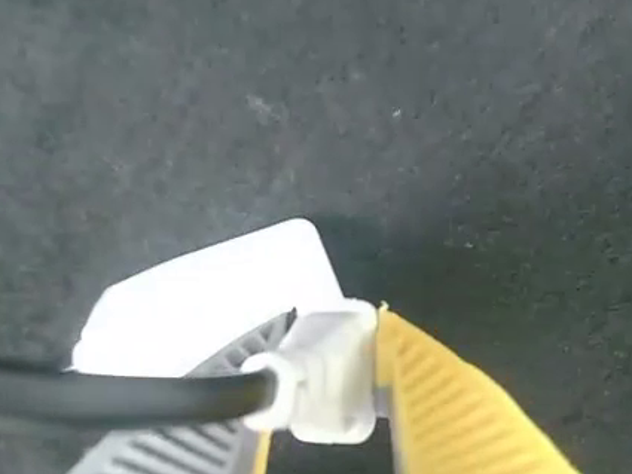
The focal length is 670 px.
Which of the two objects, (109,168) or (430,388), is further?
(109,168)

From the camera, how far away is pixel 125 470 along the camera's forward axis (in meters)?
0.09

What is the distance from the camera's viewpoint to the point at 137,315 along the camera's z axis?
140 mm

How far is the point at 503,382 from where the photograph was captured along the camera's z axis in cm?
15.1

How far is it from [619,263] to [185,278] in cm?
8.9

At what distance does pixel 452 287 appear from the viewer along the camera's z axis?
14.1cm

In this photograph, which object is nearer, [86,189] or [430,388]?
[430,388]

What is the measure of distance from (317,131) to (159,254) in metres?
0.04

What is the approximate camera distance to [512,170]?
5.10 inches

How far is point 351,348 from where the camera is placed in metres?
0.12

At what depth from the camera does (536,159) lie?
0.13 m

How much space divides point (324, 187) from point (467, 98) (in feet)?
0.10

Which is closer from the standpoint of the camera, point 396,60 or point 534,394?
point 396,60

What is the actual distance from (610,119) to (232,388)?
0.278ft

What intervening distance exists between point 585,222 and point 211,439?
0.08m

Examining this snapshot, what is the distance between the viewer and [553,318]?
5.65 inches

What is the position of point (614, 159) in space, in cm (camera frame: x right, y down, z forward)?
(5.8, -1.5, 12.8)

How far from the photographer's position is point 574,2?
11.6 centimetres

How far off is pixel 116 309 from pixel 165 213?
0.94 inches

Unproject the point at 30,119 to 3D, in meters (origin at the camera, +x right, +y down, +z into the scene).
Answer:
(-0.053, -0.022, 0.129)

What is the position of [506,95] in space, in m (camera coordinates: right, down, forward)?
(0.035, -0.026, 0.124)
